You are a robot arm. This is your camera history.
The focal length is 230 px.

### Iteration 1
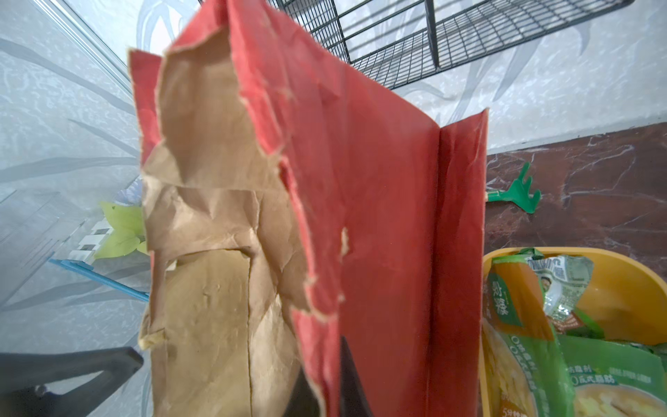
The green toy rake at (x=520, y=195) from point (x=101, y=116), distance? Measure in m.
About 0.857 metres.

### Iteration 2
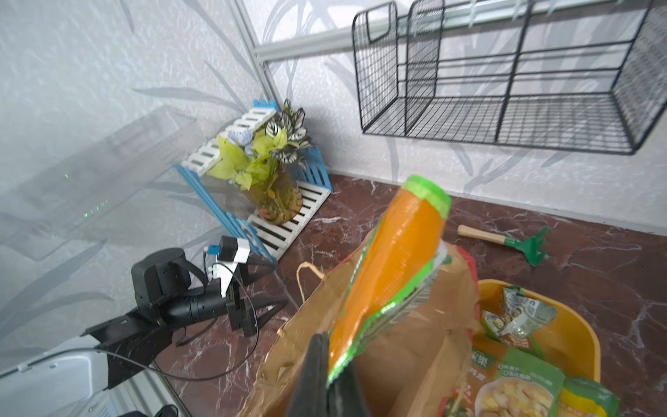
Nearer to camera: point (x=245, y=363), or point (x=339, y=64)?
Point (x=245, y=363).

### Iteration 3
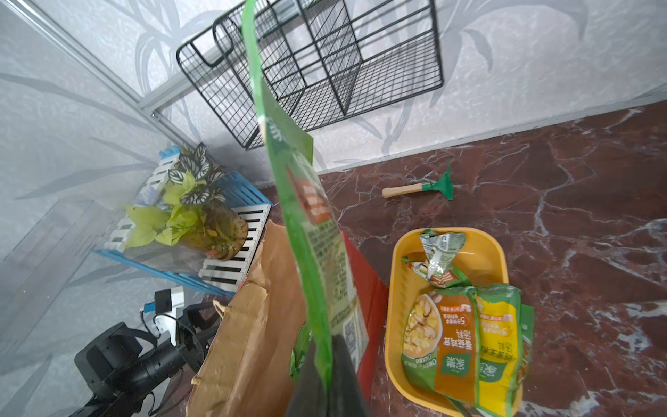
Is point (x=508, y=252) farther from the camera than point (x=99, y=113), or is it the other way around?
Point (x=99, y=113).

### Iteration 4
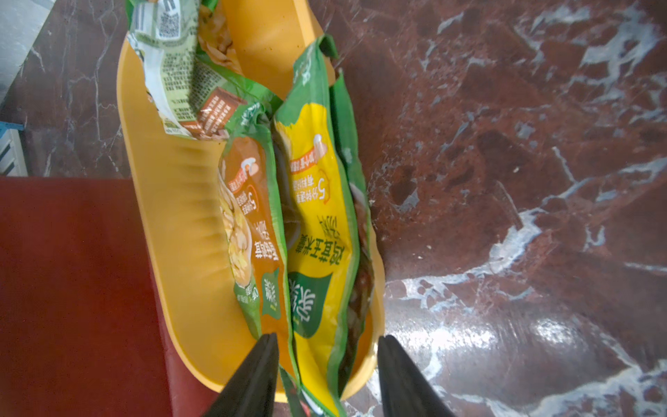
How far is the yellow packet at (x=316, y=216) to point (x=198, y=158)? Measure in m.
About 0.163 metres.

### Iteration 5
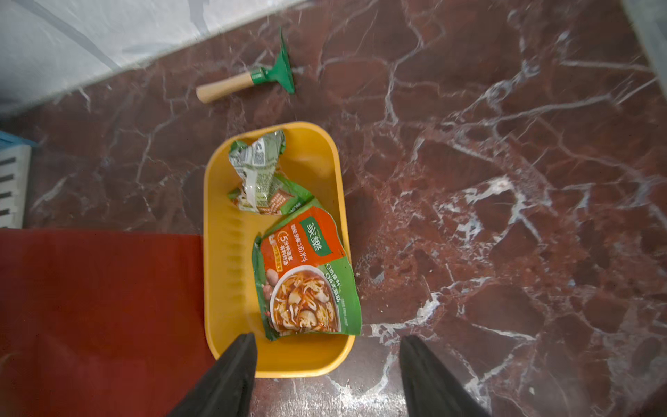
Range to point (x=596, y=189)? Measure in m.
About 0.249 metres.
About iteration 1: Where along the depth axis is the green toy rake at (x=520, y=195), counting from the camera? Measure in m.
About 0.401 metres.
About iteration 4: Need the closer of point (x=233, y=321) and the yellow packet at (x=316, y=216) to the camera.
The yellow packet at (x=316, y=216).
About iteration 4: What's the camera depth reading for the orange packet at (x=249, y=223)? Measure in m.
About 0.145 metres.
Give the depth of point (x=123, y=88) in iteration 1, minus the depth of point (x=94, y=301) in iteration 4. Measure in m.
0.395 metres.
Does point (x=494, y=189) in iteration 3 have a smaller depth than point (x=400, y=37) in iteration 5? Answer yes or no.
No.
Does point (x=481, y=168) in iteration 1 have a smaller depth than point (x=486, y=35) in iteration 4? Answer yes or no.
No.
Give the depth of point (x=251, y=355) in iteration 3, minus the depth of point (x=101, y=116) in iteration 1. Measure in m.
-0.211 metres.
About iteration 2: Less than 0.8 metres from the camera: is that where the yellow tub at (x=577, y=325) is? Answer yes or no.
Yes.
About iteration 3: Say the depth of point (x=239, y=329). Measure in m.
About 0.303 metres.
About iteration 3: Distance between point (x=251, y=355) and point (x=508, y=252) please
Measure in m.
About 0.435 metres.
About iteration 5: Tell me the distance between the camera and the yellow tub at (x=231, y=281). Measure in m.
About 0.286 metres.
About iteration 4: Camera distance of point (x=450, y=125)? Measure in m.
About 0.144 metres.
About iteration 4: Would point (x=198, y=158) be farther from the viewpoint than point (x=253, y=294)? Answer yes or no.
Yes.
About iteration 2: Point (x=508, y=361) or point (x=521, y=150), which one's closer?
Point (x=508, y=361).
